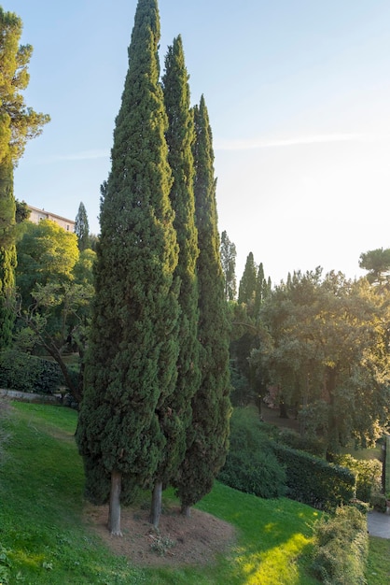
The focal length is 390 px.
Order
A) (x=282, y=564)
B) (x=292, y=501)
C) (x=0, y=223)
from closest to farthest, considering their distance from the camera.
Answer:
(x=282, y=564), (x=0, y=223), (x=292, y=501)

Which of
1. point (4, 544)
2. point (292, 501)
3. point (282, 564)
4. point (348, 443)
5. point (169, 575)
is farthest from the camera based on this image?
point (348, 443)

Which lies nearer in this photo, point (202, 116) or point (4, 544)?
point (4, 544)

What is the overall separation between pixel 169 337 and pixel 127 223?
101 inches

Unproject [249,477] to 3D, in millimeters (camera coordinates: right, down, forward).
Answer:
(2018, 6814, 14422)

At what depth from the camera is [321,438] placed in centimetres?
2016

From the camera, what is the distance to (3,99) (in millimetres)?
11945

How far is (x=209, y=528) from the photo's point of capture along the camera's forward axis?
32.3ft

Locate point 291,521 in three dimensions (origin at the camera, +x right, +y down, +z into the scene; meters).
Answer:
(2.99, 7.09, 12.08)

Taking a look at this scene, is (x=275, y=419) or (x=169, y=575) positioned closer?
(x=169, y=575)

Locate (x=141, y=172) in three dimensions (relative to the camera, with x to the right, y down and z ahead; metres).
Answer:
(-1.15, -2.56, 8.33)

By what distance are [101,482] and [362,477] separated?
42.3ft

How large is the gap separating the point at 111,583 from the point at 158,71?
10394 millimetres

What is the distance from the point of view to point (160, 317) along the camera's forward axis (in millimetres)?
8172

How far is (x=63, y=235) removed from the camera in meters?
30.1

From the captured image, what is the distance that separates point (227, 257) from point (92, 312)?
54028 mm

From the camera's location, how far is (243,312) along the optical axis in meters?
25.8

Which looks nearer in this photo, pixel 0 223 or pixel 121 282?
pixel 121 282

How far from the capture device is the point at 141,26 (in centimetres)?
940

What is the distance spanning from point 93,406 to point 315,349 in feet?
45.1

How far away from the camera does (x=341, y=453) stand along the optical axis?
62.5 ft

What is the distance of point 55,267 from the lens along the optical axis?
1027 inches

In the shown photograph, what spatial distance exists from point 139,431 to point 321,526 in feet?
20.8
